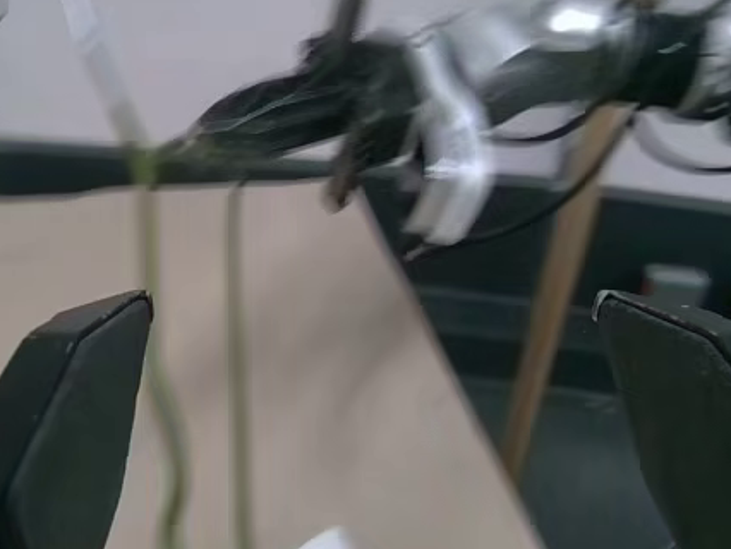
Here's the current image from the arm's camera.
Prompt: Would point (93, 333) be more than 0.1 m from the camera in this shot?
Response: no

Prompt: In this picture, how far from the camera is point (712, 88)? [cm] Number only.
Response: 37.7

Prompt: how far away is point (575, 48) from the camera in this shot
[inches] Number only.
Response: 13.9

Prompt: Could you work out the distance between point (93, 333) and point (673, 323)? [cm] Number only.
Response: 7.4

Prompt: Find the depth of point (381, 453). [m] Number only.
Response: 0.387

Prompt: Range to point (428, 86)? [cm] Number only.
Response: 31.6

